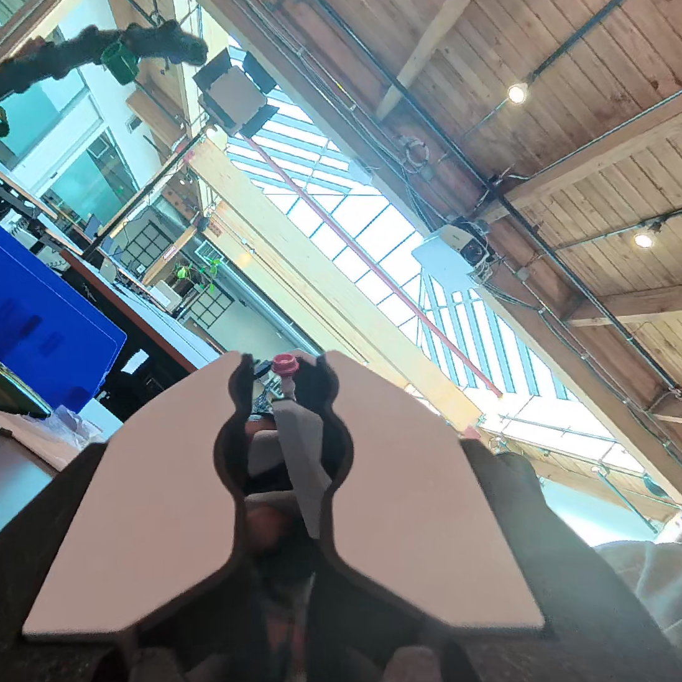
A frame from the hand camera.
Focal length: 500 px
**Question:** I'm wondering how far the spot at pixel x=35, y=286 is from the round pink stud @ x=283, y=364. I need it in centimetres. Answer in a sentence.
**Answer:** distance from the round pink stud @ x=283, y=364 to the spot at pixel x=35, y=286 is roughly 37.5 centimeters

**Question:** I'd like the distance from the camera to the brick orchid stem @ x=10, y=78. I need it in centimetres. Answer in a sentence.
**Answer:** The camera is separated from the brick orchid stem @ x=10, y=78 by 16.1 centimeters.

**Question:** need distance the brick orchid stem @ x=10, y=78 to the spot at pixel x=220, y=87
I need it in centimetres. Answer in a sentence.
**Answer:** The distance of the brick orchid stem @ x=10, y=78 from the spot at pixel x=220, y=87 is about 226.1 centimeters.

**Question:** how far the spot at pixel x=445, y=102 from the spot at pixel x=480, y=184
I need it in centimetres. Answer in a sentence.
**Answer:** Going straight from the spot at pixel x=445, y=102 to the spot at pixel x=480, y=184 covers 70.9 centimeters.

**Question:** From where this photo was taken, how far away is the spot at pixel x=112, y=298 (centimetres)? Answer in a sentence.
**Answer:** The depth at the spot at pixel x=112, y=298 is 168.9 centimeters.

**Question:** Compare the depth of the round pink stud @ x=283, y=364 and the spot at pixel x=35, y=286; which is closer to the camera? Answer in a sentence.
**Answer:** Of the round pink stud @ x=283, y=364 and the spot at pixel x=35, y=286, the camera is closer to the round pink stud @ x=283, y=364.

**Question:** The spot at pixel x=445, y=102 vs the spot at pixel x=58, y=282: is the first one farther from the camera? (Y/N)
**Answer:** Y

